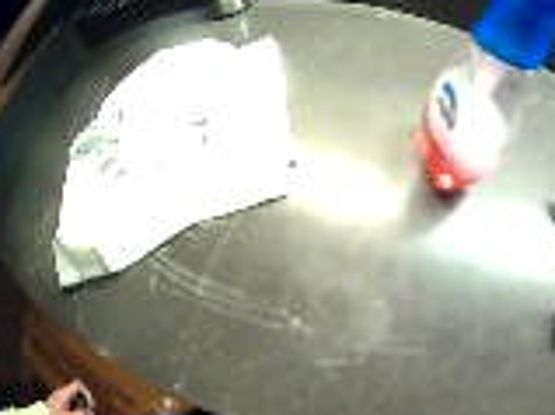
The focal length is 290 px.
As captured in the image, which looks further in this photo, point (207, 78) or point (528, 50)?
point (207, 78)

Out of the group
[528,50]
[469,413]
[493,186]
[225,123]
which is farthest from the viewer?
[225,123]

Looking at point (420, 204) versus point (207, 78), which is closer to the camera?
point (420, 204)

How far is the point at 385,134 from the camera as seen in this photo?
0.955ft

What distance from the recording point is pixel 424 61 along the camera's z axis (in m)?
0.337

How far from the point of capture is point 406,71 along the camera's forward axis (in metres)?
0.331

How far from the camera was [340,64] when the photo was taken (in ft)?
1.174

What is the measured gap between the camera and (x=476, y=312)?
0.194m

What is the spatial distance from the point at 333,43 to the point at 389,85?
12.6 centimetres

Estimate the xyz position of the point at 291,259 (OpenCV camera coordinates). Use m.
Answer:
(0.012, 0.047, 0.257)

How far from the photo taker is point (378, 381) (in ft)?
0.637

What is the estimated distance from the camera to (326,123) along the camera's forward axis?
0.313 m

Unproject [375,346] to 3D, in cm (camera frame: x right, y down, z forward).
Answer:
(7.7, 11.5, 20.7)

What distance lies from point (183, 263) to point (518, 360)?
0.342 m

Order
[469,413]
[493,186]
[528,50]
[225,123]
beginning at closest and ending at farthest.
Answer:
[528,50] < [469,413] < [493,186] < [225,123]

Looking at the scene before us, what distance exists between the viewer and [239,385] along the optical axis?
22.4 cm

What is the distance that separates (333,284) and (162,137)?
0.914 ft

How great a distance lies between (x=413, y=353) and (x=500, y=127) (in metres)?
0.198

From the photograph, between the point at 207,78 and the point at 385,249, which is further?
the point at 207,78

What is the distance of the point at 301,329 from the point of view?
0.752 ft

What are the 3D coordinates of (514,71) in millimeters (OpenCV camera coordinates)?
(131, -97, 124)

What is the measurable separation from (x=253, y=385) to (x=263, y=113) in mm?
282

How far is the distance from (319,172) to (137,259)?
218 mm
